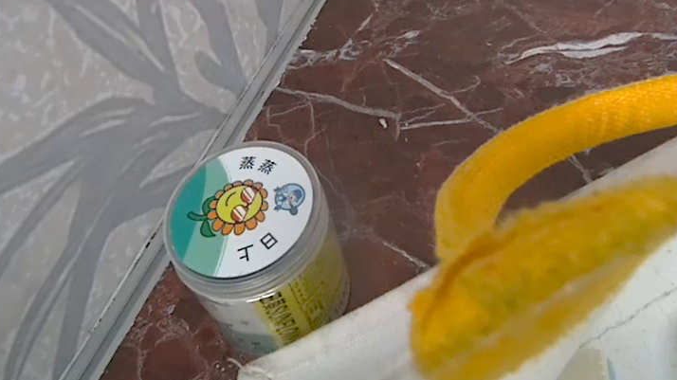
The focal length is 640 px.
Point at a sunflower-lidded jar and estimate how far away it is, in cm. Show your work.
Pixel: (253, 244)
Opposite edges: (178, 274), (331, 223)
Size in pixels = √((331 − 178)² + (274 − 223)²) = 161 px
Real size ≈ 7.7 cm
Distance from the camera = focal length × real size / size in pixels = 640 × 7.7 / 161 = 30.6 cm
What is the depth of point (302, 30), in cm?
61.8
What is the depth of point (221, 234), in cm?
31.2
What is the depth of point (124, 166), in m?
0.455
